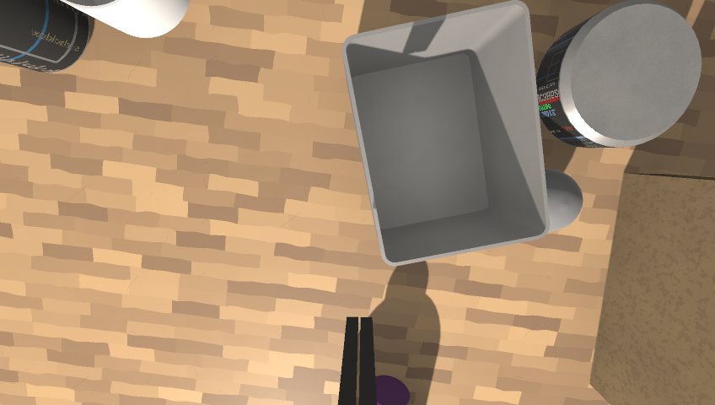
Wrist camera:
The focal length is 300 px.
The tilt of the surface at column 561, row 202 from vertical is 82°.
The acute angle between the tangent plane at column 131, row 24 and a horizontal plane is 89°.
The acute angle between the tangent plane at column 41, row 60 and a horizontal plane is 90°.
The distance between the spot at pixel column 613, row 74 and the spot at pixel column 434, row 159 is 11 centimetres.
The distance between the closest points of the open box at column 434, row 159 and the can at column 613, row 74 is 4 centimetres.
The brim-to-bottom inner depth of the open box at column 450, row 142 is 7 centimetres.
